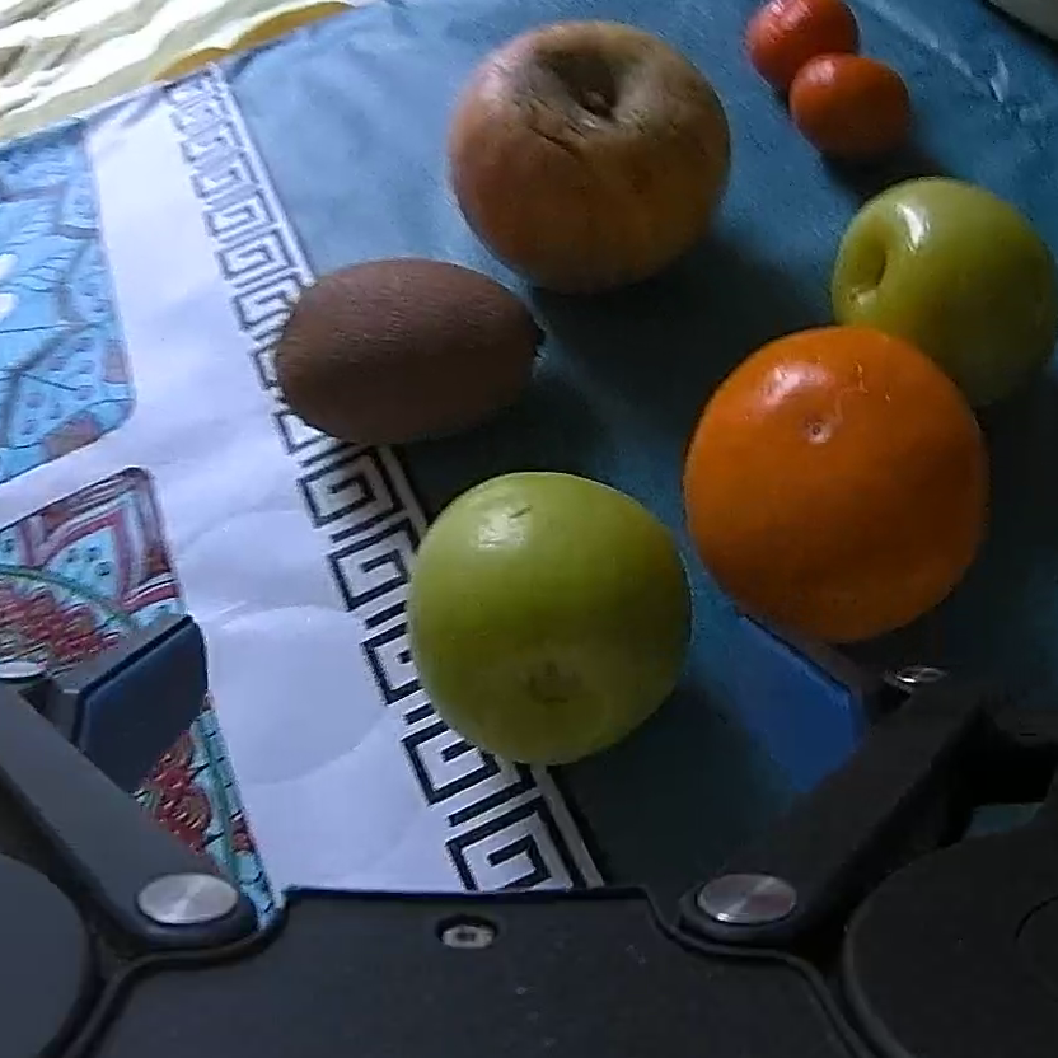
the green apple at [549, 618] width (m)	0.050
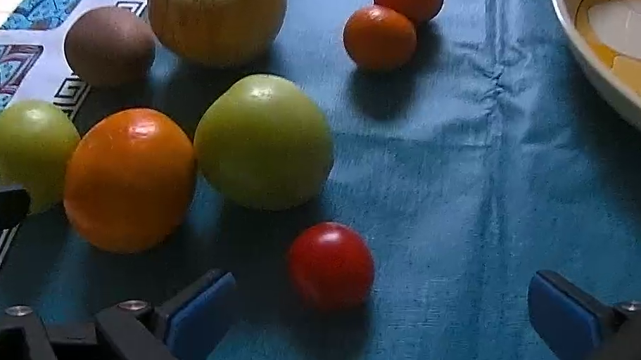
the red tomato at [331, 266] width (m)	0.031
